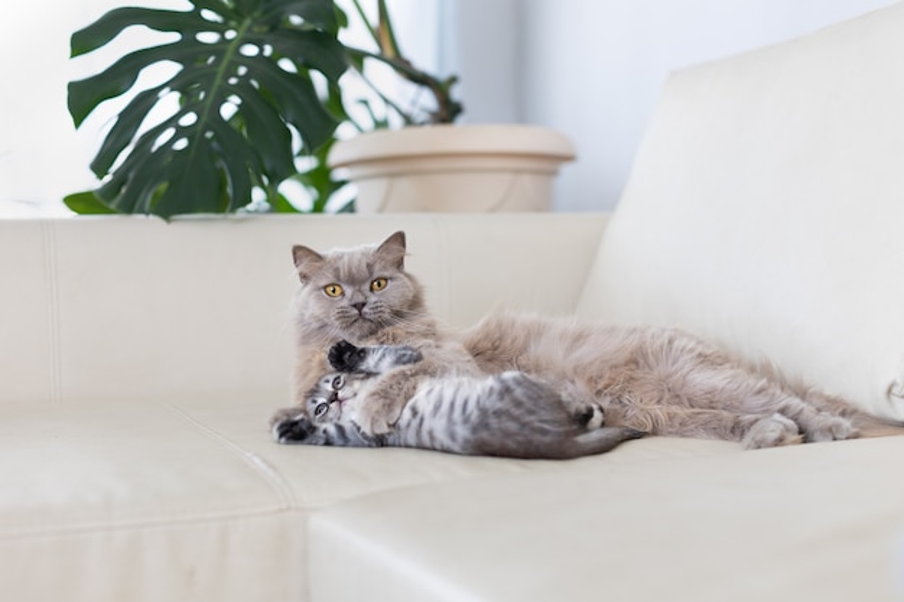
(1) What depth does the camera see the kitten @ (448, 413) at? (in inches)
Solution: About 59.0 inches
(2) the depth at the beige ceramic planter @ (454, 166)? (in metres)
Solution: About 2.483 metres
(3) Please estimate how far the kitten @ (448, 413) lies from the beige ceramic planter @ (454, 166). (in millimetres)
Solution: About 1024 millimetres
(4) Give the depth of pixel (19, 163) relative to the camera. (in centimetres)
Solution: About 276.5 centimetres
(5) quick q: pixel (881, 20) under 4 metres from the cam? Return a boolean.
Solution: True
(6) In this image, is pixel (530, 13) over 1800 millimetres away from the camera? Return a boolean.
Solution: True
